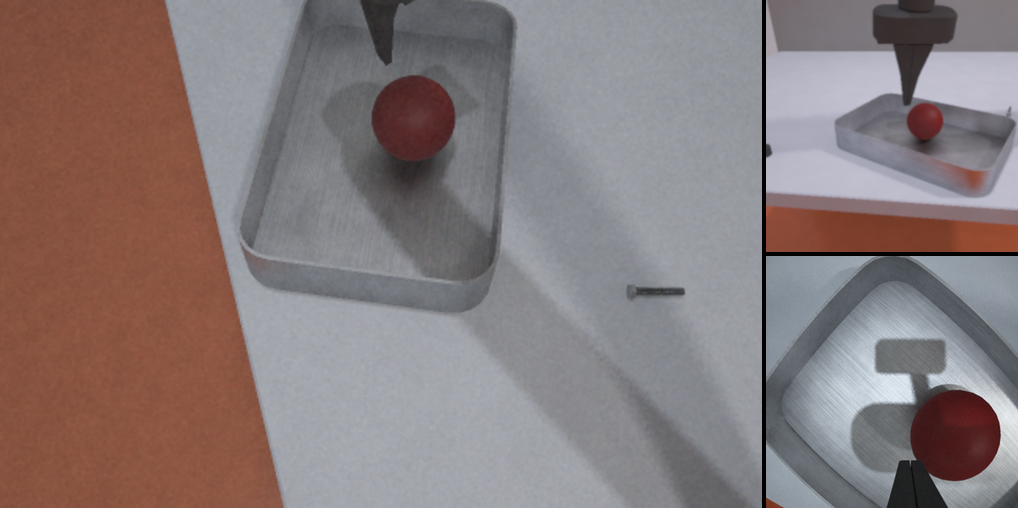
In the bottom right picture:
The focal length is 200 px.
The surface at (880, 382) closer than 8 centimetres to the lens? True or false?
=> false
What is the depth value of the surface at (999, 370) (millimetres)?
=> 164
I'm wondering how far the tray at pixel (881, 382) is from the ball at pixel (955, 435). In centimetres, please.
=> 8.5
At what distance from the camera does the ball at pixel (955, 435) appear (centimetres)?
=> 10.4
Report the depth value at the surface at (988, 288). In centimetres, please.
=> 16.4
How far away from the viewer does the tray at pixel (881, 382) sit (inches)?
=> 6.7
